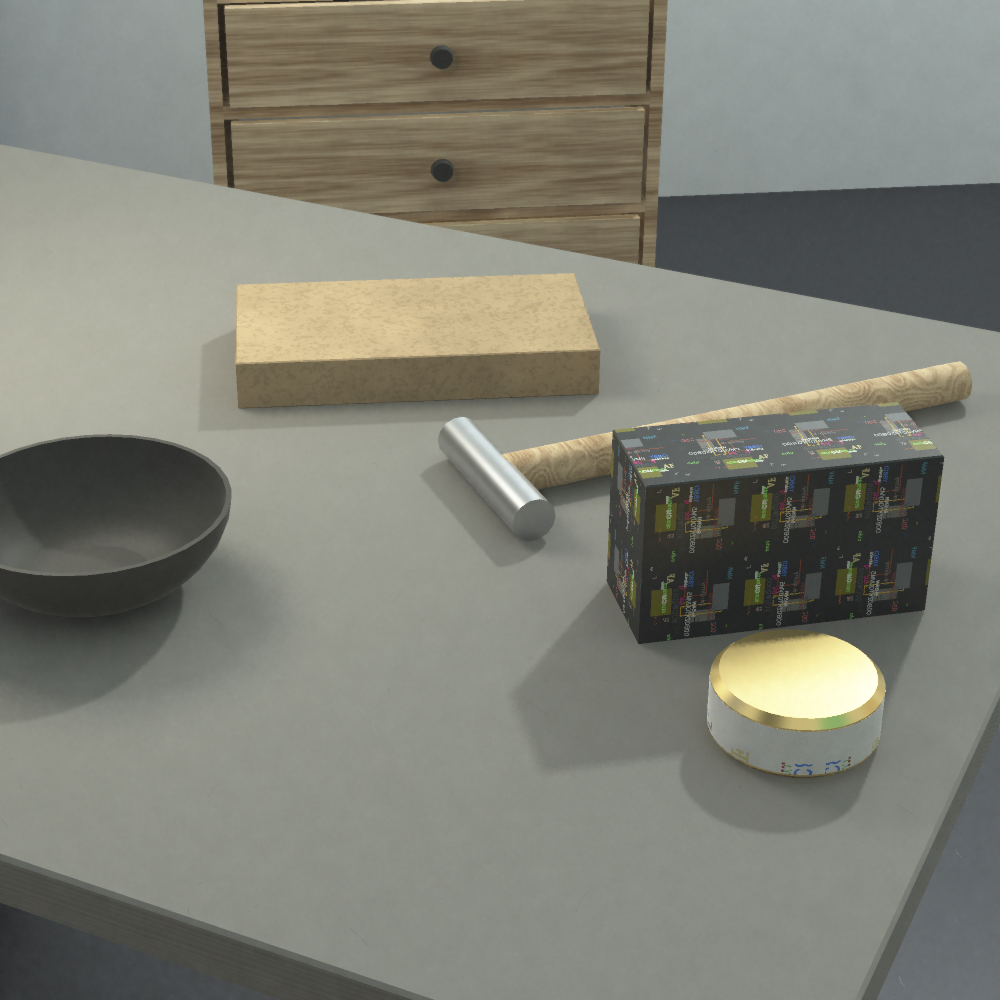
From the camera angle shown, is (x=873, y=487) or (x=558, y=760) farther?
(x=873, y=487)

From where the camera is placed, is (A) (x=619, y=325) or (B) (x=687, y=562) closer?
(B) (x=687, y=562)

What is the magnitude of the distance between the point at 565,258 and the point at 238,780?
0.658 metres

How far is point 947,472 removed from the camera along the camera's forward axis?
1280 millimetres

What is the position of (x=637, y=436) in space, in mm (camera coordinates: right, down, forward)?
(72, -33, 1112)

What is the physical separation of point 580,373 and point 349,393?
0.148 metres

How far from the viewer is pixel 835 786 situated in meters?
1.008

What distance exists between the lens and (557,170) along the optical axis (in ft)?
8.383

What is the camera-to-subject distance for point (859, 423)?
3.699 feet

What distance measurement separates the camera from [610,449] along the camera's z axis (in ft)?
4.123

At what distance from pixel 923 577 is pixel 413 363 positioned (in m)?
0.374

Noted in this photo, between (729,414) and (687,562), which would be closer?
(687,562)

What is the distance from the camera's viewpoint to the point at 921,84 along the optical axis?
3.741 metres

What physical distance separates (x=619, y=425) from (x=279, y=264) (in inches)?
13.56

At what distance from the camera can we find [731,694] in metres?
1.013

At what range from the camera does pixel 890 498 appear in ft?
3.617

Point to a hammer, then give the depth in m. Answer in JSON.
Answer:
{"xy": [592, 454], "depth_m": 1.252}

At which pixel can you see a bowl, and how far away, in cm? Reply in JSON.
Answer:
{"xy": [105, 522], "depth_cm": 120.1}

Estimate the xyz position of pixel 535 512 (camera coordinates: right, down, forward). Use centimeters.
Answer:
(2.0, 0.7, 119.7)
